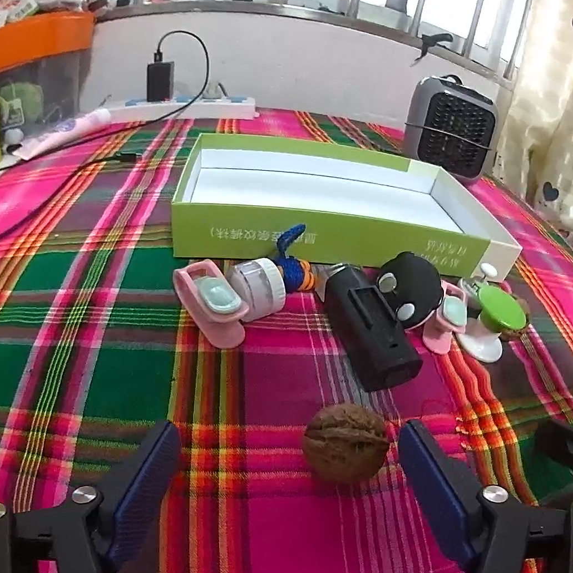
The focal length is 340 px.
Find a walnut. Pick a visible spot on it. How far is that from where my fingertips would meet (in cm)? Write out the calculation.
Where the fingertips would meet: at (288, 423), depth: about 13.1 cm
Walnut: at (345, 444), depth: about 10.7 cm
Ahead = object depth - fingertip depth = 10.7 - 13.1 = -2.4 cm
Right of the fingertips: about 1.9 cm
Down from the fingertips: about 0.1 cm
Distance = sqrt(ahead^2 + right^2 + down^2) = sqrt((-2.4)^2 + 1.9^2 + 0.1^2) = 3.1 cm
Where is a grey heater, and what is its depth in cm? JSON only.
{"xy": [450, 123], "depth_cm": 31.9}
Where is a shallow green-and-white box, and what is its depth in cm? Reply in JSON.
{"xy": [367, 206], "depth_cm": 27.2}
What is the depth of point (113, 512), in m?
0.063
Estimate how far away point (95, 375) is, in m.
0.132
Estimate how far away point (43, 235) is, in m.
0.192
